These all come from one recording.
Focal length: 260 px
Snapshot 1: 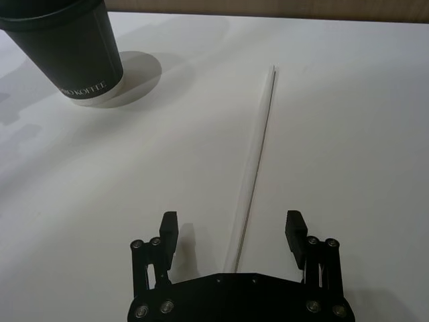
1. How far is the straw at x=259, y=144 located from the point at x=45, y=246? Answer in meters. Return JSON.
{"result_m": 0.182}
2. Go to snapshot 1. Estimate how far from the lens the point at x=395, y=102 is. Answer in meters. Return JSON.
{"result_m": 0.244}
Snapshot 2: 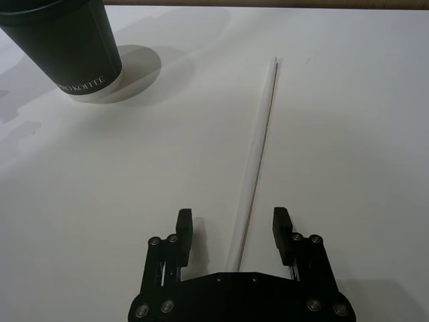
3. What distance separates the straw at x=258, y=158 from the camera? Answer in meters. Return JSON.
{"result_m": 0.212}
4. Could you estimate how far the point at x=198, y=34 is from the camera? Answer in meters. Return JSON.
{"result_m": 0.306}
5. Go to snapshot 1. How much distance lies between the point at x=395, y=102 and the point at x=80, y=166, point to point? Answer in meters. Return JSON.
{"result_m": 0.292}
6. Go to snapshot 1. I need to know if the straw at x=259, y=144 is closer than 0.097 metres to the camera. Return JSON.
{"result": false}
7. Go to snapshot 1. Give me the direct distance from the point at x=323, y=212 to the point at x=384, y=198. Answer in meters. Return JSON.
{"result_m": 0.047}
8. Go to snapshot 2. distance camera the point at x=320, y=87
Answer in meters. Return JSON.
{"result_m": 0.248}
